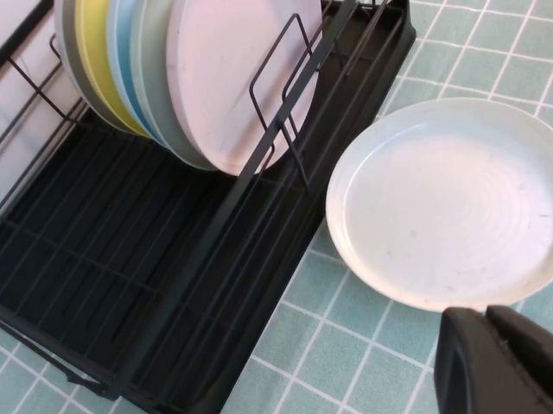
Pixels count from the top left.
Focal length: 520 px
<question>What depth does the camera see point (x=242, y=223) at?
(A) 0.466 metres
(B) 0.736 metres</question>
<answer>(A) 0.466 metres</answer>
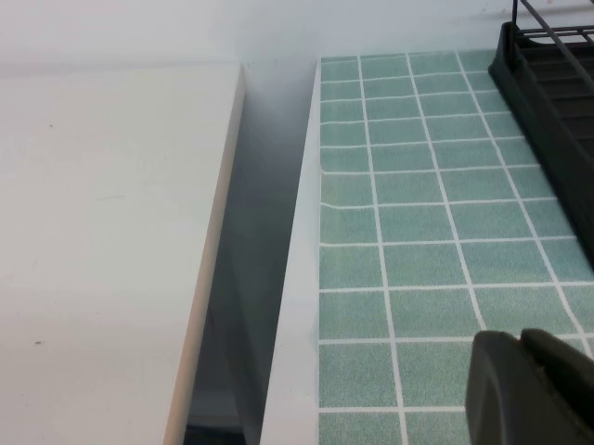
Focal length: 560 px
<question>What depth does the camera see point (x=225, y=268) at?
(A) 0.784 metres
(B) 0.260 metres
(C) 0.451 metres</question>
<answer>(A) 0.784 metres</answer>
